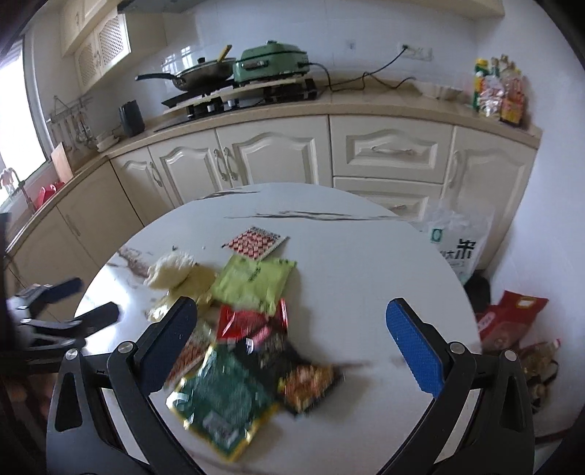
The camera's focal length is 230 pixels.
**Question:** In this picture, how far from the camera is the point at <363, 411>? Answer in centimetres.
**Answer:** 13.2 centimeters.

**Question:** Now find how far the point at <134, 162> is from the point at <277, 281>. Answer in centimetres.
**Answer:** 109.5 centimeters.

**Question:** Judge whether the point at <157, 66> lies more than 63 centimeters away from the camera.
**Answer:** Yep.

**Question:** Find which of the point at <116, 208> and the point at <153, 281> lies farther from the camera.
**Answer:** The point at <116, 208>.

